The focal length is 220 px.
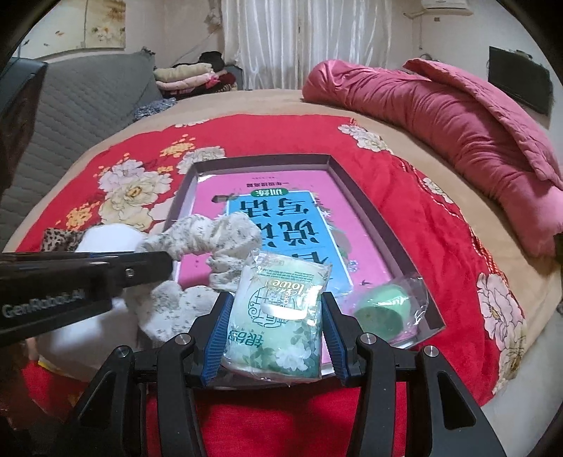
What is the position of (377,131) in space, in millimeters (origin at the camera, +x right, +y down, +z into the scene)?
(328, -359, 593)

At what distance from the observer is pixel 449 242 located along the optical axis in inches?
8.69

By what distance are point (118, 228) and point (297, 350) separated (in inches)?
6.56

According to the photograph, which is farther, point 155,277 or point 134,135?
point 134,135

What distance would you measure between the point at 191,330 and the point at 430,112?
763 millimetres

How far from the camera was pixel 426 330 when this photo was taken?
0.134 m

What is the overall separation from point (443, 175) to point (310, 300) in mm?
497

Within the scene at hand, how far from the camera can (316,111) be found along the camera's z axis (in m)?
0.755

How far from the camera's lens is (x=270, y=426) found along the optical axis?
4.03 inches

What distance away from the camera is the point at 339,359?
0.074 m

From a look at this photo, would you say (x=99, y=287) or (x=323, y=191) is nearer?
(x=99, y=287)

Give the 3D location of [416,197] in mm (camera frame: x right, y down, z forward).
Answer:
(219, -69, 289)

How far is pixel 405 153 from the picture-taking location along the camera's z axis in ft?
1.531

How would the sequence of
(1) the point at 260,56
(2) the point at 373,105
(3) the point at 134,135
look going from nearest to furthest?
(3) the point at 134,135 → (2) the point at 373,105 → (1) the point at 260,56

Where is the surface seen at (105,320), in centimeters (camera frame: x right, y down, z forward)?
(-10.5, 4.9, 9.5)

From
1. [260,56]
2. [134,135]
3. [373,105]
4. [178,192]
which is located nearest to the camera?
[178,192]

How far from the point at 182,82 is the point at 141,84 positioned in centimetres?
40.7

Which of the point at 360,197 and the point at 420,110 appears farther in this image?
the point at 420,110

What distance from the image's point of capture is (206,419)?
0.104 meters

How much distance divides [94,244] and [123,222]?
0.490 feet

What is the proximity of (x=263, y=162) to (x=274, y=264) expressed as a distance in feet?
0.792

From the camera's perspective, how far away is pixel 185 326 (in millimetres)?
109

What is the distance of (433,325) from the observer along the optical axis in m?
0.131
